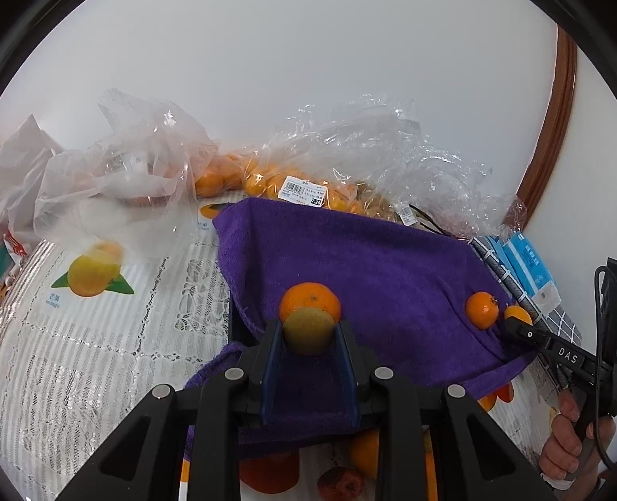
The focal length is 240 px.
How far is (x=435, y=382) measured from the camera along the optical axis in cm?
15.4

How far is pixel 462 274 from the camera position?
0.919 ft

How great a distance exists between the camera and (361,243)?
275mm

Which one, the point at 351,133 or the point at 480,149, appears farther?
the point at 480,149

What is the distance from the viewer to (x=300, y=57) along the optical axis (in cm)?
28.4

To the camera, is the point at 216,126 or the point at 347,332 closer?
the point at 347,332

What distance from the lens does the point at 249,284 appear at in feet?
0.533

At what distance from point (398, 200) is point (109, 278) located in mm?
371

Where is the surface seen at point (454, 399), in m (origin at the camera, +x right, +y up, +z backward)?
(0.048, -0.048, -0.058)

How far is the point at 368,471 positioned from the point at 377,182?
356 mm

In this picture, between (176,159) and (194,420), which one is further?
(176,159)

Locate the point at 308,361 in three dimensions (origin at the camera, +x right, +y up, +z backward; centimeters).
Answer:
(0.0, -7.3, -14.9)

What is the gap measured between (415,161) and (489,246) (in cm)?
19.0

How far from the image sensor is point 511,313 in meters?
0.188

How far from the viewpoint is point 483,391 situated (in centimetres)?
13.5

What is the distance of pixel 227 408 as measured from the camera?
2.28 inches

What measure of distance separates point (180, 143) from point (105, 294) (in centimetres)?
13.1

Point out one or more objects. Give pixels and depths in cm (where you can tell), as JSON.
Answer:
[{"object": "yellow-green fruit", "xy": [308, 330], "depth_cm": 11.2}, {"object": "orange", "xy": [310, 302]}, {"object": "purple towel", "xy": [375, 260], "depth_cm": 26.6}]
